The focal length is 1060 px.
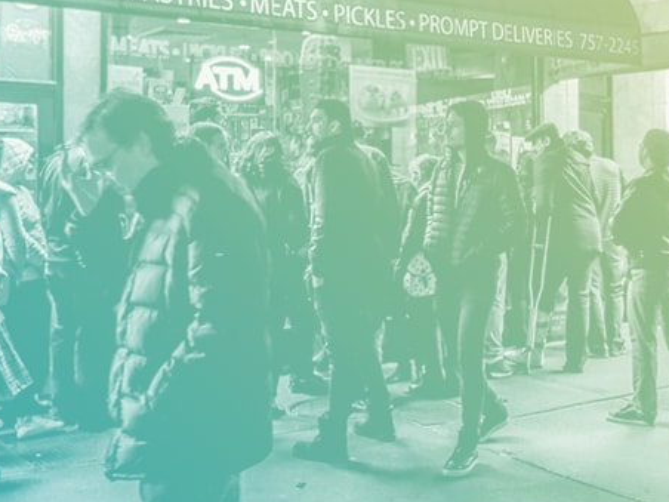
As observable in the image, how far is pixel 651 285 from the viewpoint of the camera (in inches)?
293

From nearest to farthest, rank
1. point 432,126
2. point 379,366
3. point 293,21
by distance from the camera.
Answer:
1. point 379,366
2. point 293,21
3. point 432,126

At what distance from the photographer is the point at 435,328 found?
29.3ft

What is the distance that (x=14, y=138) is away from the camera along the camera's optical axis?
8.96 metres

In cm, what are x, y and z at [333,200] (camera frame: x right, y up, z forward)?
(1, 33, 699)

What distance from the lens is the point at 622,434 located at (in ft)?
23.6

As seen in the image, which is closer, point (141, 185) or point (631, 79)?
point (141, 185)

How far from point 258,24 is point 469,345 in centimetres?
329

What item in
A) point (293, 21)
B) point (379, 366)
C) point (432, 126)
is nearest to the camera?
point (379, 366)

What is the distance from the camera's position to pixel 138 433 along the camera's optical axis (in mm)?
3414

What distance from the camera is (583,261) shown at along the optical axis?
29.5 feet

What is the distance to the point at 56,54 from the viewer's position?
9111 millimetres

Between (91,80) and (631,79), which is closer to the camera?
(91,80)

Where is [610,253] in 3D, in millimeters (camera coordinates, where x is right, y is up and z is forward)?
(2734, -35, 10278)

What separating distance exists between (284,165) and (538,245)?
8.68ft

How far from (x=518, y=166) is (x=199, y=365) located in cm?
720

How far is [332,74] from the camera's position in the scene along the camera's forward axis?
1035 cm

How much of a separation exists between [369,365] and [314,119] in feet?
5.55

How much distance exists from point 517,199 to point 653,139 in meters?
1.36

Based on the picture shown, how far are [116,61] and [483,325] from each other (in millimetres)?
4336

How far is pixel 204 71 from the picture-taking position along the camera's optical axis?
979 centimetres

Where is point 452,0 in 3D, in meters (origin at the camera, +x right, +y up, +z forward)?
(1.05, 2.24, 9.36)
